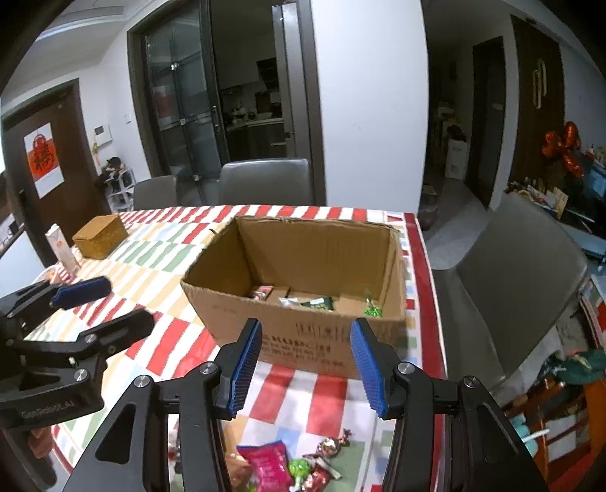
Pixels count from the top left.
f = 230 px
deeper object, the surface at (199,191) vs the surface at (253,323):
the surface at (199,191)
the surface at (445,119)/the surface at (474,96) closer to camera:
the surface at (474,96)
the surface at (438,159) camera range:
2.94 m
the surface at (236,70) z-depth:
2.60 m
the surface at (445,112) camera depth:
2.61 m
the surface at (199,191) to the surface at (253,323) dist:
2.00 m
